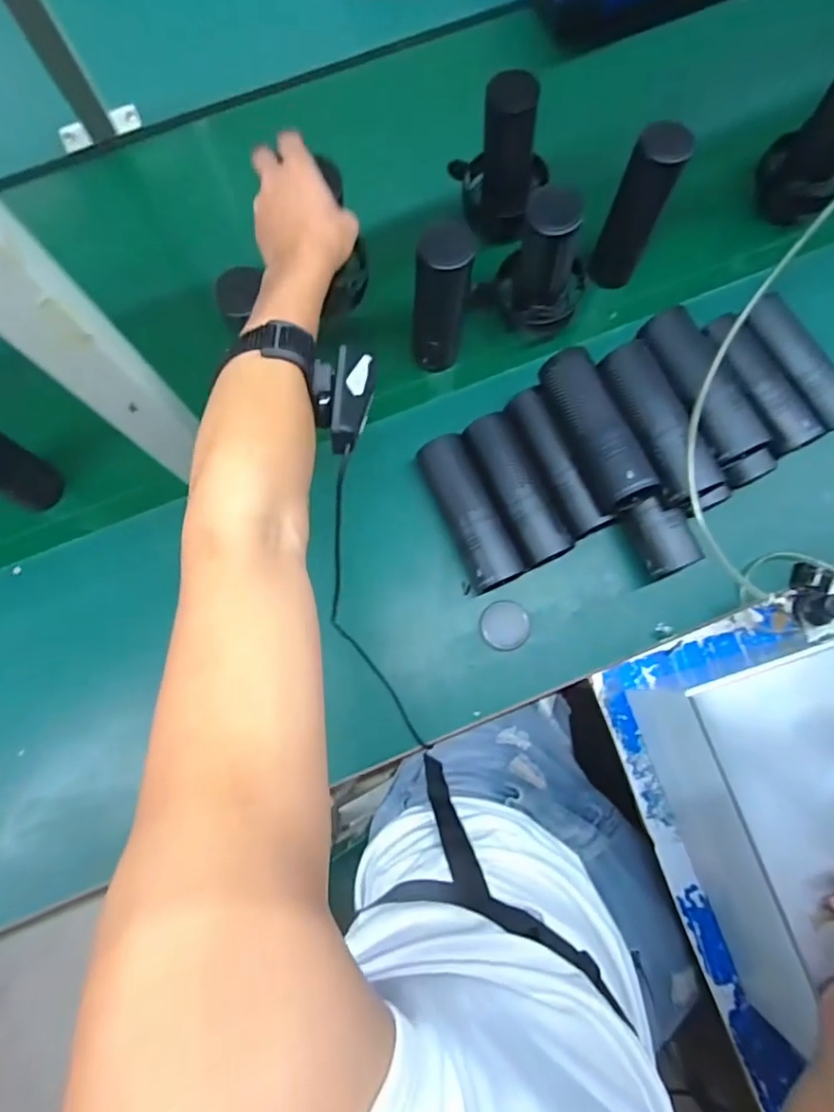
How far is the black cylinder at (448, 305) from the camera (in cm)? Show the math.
Edges: (452, 219), (426, 371)
Actual size ~ 16.2 cm
Size in pixels = sqrt((452 - 426)**2 + (371 - 219)**2) = 154 px
Focal length ~ 570 px
Depth = focal length * actual size / size in pixels = 570 * 16.2 / 154 = 60.0 cm
